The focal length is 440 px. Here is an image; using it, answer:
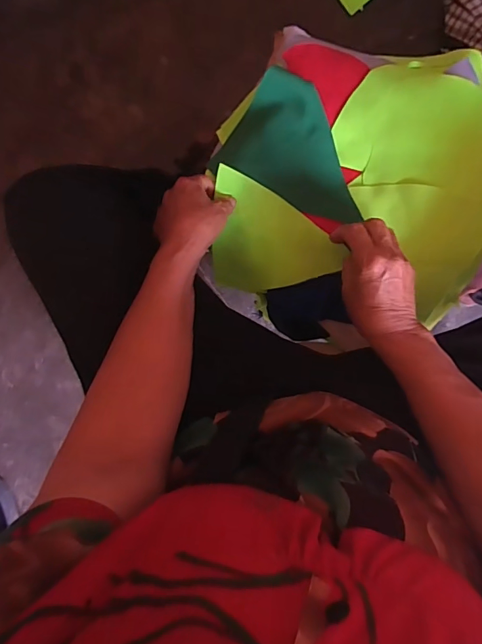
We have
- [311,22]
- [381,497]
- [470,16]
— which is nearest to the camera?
[381,497]

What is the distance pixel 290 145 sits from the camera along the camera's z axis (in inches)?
19.60

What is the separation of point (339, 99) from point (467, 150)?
151 mm

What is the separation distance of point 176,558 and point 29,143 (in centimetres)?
88.9

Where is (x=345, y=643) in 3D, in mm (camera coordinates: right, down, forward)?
(49, 151, 212)

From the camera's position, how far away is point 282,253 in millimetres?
505

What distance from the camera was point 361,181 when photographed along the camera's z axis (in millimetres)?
487

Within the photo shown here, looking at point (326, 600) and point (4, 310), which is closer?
point (326, 600)

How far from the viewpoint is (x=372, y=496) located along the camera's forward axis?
317 millimetres

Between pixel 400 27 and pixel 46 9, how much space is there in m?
0.69

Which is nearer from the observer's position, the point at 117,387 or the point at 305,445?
the point at 305,445

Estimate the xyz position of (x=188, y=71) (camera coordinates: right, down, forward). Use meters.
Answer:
(-0.101, -0.480, 0.818)

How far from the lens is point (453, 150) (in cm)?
46.4

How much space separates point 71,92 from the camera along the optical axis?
859mm

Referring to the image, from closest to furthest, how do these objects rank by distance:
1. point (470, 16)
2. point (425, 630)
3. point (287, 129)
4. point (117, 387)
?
point (425, 630) < point (117, 387) < point (287, 129) < point (470, 16)

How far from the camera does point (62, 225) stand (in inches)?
16.61

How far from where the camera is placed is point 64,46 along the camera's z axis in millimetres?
856

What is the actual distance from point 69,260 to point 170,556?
0.29 meters

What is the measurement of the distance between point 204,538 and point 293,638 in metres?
0.07

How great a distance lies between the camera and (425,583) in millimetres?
244

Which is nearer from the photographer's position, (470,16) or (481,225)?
(481,225)

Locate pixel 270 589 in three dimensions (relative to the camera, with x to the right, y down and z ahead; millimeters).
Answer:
(16, 140, 236)

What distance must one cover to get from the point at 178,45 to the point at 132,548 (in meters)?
0.87
